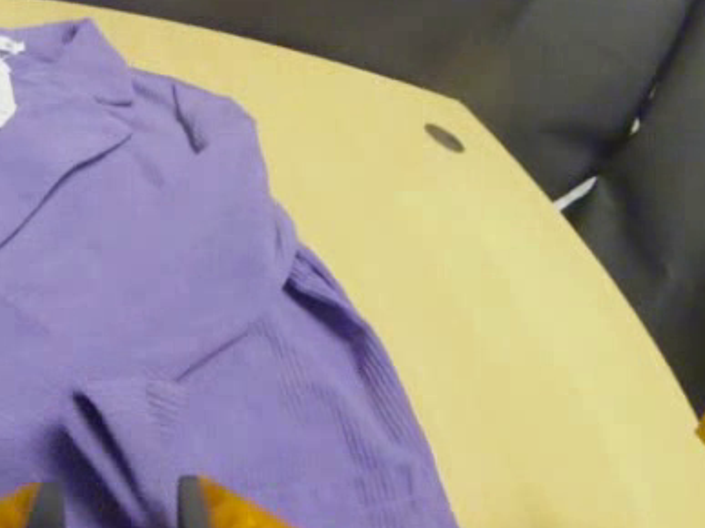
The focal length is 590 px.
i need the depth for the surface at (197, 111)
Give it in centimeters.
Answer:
42.5 cm
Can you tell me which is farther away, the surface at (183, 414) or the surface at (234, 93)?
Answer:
the surface at (234, 93)
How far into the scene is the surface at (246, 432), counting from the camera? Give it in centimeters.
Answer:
25.2 cm
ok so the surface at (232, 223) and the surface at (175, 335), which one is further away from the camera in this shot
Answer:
the surface at (232, 223)
